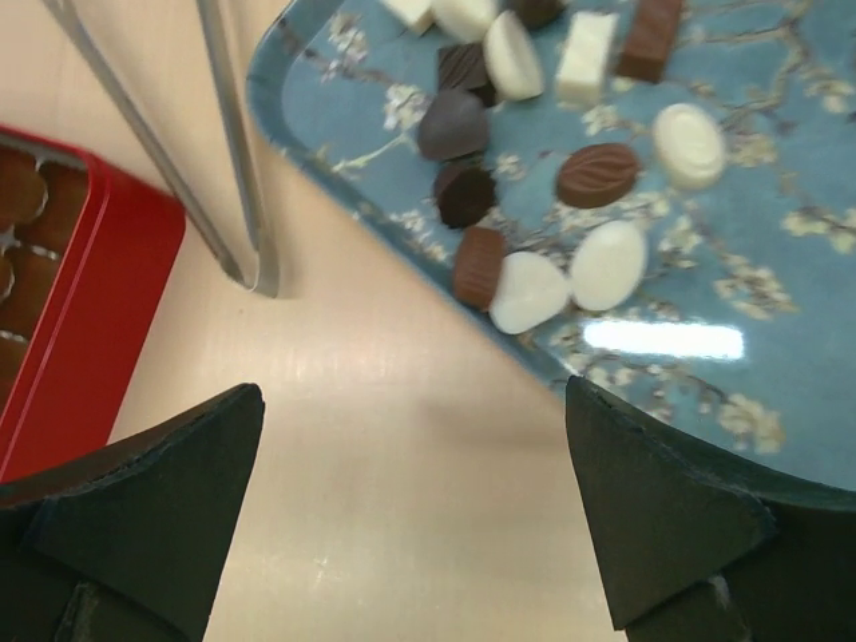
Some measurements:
Q1. If the red gridded box at x=70, y=387 were slid straight up to the top edge of the photo, would it still be in the right half?
A) no
B) yes
A1. A)

Q2. Suppose the picture is rotated 270 degrees counterclockwise. Is the blue flowered tray at x=732, y=344 then in the bottom or top half?
A) bottom
B) top
A2. A)

